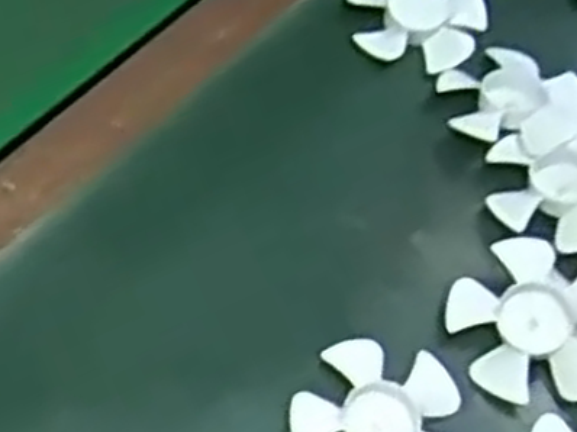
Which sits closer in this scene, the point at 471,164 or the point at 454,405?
the point at 454,405

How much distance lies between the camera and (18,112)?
2.167 feet

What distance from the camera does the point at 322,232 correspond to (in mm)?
514

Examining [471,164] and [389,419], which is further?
[471,164]

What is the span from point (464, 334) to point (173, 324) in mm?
128

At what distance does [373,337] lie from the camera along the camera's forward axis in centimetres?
49.8

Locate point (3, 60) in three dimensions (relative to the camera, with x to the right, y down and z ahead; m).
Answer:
(-0.172, -0.094, 0.654)

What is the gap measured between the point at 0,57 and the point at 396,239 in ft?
0.913

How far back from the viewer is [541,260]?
0.504 m

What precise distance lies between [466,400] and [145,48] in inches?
9.20

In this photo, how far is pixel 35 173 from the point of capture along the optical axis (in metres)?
0.528

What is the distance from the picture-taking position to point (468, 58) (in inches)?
22.79

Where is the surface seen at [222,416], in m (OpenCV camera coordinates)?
(-0.028, 0.085, 0.477)

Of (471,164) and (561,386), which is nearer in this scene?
(561,386)

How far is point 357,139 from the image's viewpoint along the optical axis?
54.7 cm

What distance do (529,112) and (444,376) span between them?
0.480 feet

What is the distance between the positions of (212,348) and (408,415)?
3.41 inches

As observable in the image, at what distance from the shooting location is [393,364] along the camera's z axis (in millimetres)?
490

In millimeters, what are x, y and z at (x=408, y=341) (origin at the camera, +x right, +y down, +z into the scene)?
(52, 55, 497)

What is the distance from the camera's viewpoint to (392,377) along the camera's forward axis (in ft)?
1.592

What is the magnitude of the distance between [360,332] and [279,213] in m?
0.064
